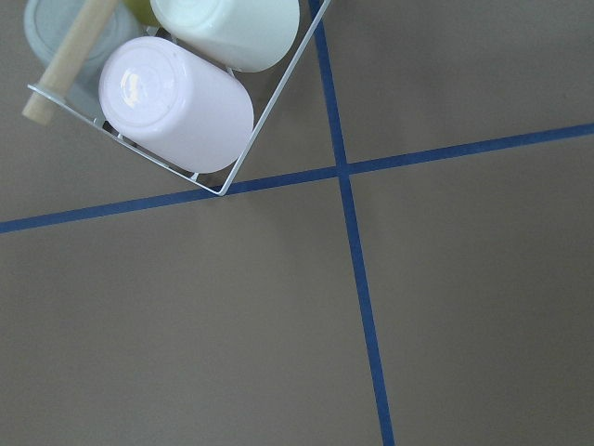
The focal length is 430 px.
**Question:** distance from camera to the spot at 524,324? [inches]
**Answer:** 14.6 in.

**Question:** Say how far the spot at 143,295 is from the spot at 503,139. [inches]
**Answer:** 13.8 in.

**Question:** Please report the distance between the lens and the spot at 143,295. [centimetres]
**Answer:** 39.0 cm.

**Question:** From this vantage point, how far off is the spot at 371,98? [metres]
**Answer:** 0.389 m.

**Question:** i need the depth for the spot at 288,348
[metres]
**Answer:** 0.381 m.

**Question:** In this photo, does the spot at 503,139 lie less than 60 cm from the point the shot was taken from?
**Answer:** Yes.

